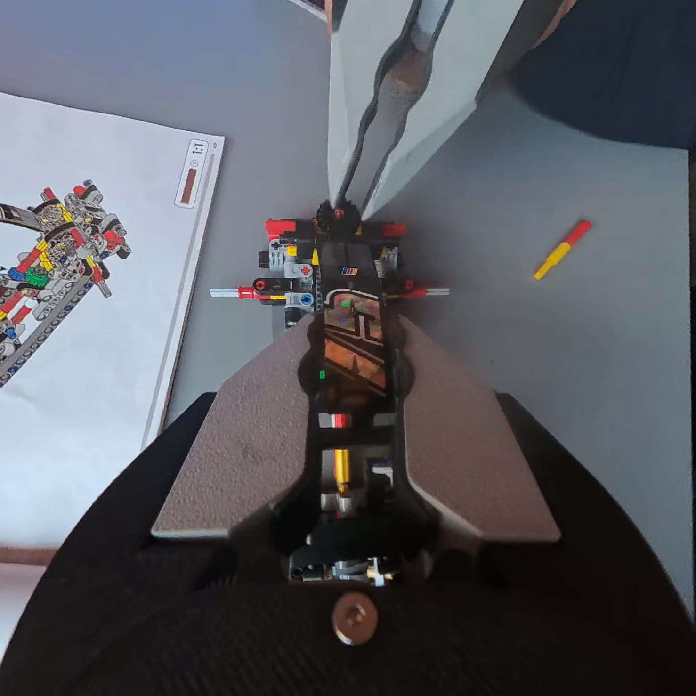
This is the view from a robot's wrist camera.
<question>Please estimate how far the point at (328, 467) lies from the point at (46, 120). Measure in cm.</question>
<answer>26.5 centimetres.</answer>
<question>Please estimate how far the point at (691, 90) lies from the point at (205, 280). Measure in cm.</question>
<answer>32.9 centimetres.</answer>
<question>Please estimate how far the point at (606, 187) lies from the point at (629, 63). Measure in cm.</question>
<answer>7.2 centimetres.</answer>
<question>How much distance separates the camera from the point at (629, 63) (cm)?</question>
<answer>23.6 centimetres.</answer>
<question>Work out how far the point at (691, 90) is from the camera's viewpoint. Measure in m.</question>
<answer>0.238 metres.</answer>
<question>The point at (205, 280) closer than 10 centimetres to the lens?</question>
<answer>No.</answer>
